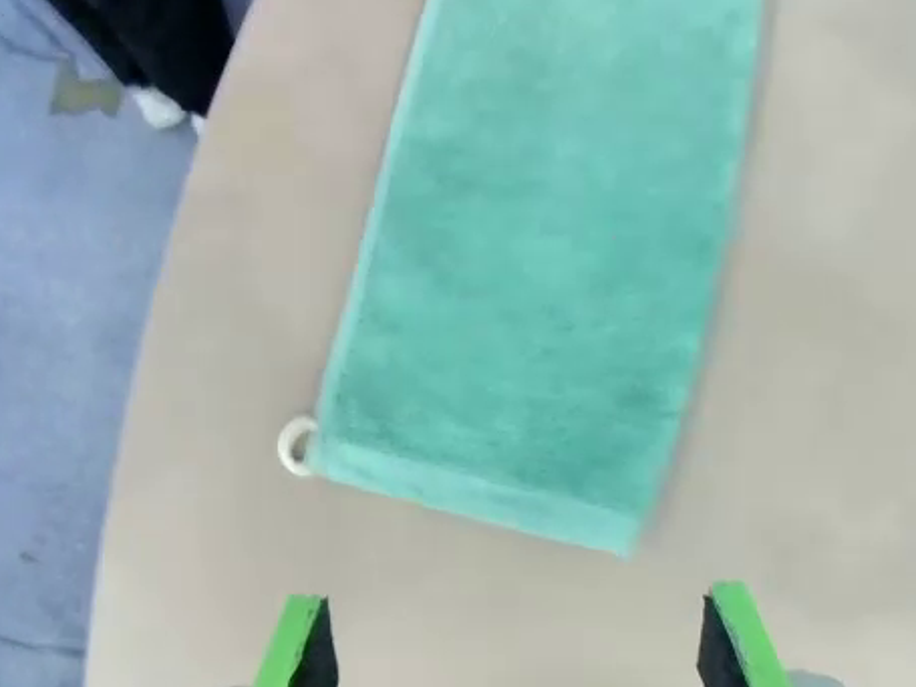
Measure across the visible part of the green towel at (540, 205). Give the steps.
Physical size ≈ 18.2 cm
Endpoints: (383, 164), (722, 254)
Size in pixels = sqrt((722 - 383)^2 + (254 - 164)^2) = 351 px
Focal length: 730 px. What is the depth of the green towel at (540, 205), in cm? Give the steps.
Depth = focal length * physical size / size in pixels = 730 * 18.2 / 351 = 37.9 cm
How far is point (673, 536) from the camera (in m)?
0.374
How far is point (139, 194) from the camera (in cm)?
124.1
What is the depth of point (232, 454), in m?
0.374
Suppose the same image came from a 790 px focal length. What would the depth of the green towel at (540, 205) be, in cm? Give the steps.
Depth = focal length * physical size / size in pixels = 790 * 18.2 / 351 = 41.0 cm
